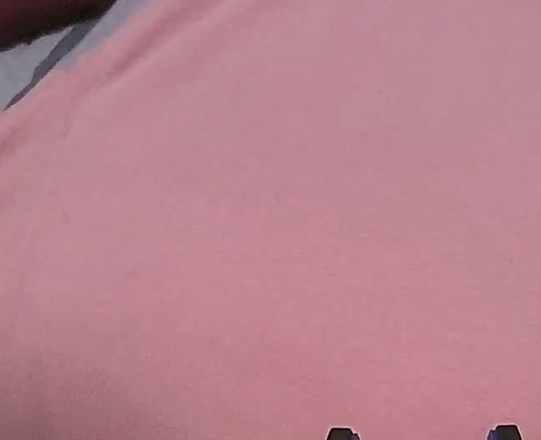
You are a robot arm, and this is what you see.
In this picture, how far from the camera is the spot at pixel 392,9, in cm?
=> 22.6cm
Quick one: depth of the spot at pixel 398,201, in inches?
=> 6.2in
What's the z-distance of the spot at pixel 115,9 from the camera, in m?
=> 0.362m
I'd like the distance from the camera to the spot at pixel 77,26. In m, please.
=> 0.374m
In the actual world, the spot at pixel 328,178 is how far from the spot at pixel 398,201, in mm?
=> 27mm
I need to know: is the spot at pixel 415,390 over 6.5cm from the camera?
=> yes
